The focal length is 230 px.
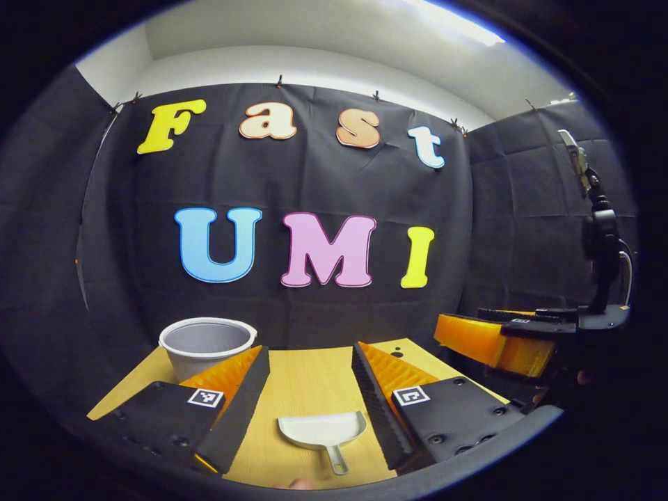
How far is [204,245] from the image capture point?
1.984 ft

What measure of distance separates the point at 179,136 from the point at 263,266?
0.627 metres

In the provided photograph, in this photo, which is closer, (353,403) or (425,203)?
(353,403)

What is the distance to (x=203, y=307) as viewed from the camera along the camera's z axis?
23.83 inches

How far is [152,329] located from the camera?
0.539 meters

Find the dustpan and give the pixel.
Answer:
[322,431]

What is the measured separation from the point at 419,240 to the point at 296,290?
0.511 m

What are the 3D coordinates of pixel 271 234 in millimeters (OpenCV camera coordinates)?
(-195, -57, 679)

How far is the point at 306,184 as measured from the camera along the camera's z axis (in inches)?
27.40

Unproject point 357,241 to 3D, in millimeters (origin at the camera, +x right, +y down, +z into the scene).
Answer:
(80, -36, 751)

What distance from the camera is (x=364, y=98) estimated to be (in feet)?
2.520

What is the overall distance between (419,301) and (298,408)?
0.651m

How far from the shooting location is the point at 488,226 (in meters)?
0.779

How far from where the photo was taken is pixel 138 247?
1.718 feet

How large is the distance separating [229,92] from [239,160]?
395 millimetres

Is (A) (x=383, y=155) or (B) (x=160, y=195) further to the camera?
(A) (x=383, y=155)

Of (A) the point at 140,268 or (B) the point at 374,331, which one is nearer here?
(A) the point at 140,268

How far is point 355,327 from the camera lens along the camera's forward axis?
76.8 centimetres
